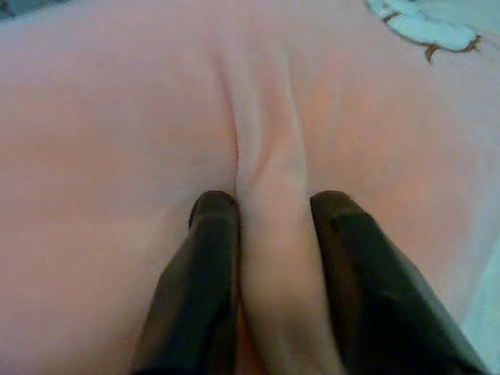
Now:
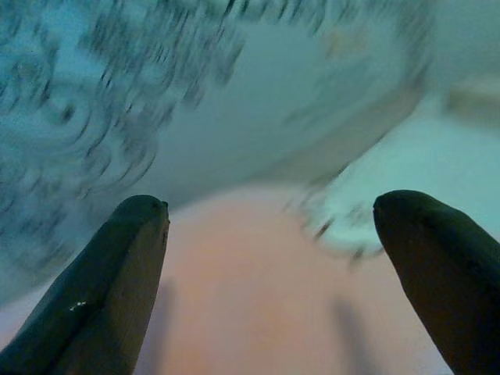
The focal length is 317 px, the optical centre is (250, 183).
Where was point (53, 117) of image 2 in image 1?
out of view
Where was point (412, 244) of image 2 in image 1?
on the gripper
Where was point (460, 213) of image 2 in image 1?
on the gripper
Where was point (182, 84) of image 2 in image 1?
out of view
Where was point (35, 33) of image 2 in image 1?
out of view
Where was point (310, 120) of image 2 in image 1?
out of view
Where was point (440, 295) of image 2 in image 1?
on the gripper
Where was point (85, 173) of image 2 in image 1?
out of view
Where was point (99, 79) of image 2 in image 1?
out of view
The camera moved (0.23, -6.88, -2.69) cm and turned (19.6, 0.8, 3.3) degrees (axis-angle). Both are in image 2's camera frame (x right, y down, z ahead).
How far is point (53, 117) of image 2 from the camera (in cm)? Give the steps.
Match in image 1: out of view, so can't triangulate
Depth ≈ 21.6 cm
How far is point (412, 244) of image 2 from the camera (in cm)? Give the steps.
Match in image 1: it moves with the camera, so can't triangulate
Depth ≈ 8.2 cm
